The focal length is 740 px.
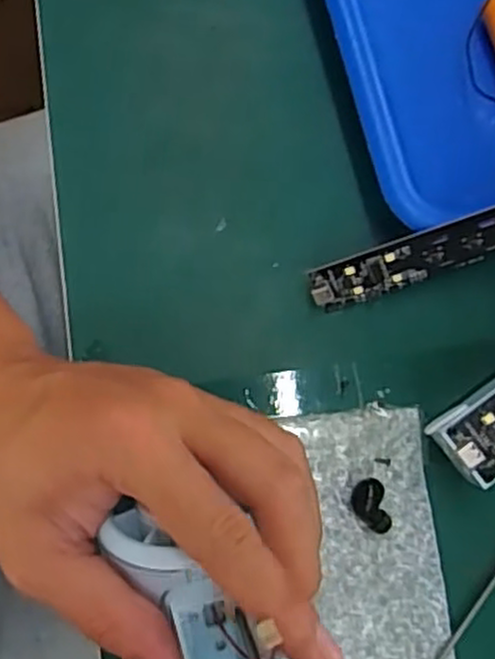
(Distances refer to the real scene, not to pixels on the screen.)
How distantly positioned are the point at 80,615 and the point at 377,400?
14.3 cm

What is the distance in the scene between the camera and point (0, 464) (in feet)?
0.741

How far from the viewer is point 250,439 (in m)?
0.230

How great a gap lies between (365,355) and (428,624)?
104mm

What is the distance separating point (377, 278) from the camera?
298 millimetres

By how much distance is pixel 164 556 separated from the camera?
0.727 ft

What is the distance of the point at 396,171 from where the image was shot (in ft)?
0.957

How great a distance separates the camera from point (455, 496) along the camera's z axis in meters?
0.300

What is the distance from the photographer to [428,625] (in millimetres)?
291

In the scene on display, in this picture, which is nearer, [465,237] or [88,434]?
[88,434]

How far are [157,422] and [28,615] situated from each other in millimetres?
263

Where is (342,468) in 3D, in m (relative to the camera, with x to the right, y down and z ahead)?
(0.037, 0.055, 0.300)

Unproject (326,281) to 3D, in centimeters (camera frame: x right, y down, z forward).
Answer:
(3.1, -1.9, 29.6)

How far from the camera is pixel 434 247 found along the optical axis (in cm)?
28.7

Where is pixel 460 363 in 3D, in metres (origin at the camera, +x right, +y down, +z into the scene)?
(0.086, 0.014, 0.309)

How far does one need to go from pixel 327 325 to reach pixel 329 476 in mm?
61

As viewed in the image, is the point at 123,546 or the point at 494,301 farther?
the point at 494,301

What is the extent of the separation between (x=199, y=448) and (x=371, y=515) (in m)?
0.097

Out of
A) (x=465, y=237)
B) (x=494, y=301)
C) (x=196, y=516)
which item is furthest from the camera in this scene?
(x=494, y=301)

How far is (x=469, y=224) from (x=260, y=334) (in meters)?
0.092

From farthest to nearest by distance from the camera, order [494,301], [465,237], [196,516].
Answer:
[494,301] → [465,237] → [196,516]

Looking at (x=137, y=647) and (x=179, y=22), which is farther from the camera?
(x=179, y=22)

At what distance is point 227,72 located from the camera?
1.054 feet
